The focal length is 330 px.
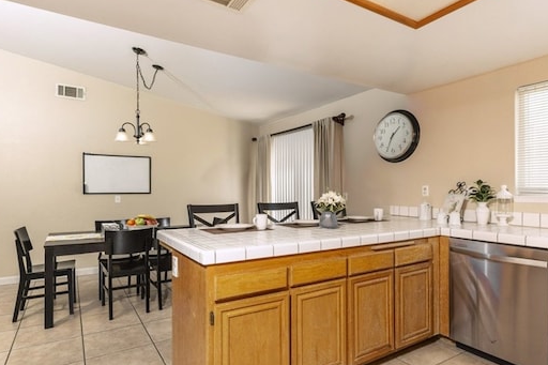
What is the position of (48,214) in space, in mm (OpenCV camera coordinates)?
(-3215, 467, 4654)

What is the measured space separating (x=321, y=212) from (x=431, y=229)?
859 millimetres

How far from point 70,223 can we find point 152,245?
1.90 metres

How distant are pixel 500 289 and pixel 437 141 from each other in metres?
1.55

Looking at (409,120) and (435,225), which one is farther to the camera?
(409,120)

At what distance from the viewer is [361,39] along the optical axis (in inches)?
90.8

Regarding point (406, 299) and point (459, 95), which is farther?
point (459, 95)

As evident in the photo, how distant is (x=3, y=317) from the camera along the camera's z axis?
3.17 m

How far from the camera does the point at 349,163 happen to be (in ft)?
13.8

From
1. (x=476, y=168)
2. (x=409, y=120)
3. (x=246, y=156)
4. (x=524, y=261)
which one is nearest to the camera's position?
(x=524, y=261)

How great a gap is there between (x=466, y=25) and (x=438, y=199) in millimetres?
1602

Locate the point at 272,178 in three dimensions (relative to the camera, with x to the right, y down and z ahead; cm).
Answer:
(-3, -7, 586)

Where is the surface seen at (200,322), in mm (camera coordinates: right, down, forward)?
(-364, 698, 1579)

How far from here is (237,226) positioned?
2398mm

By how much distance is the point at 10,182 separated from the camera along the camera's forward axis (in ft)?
14.6

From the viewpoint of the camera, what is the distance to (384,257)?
2154mm

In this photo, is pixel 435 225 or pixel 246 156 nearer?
pixel 435 225

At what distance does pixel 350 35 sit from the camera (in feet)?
7.42

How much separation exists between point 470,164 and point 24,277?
429cm

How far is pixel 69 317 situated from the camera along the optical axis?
10.4 feet

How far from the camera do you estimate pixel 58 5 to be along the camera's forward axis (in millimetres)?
1868

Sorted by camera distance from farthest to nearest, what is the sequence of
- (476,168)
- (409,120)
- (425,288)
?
(409,120)
(476,168)
(425,288)

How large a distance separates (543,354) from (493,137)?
168cm
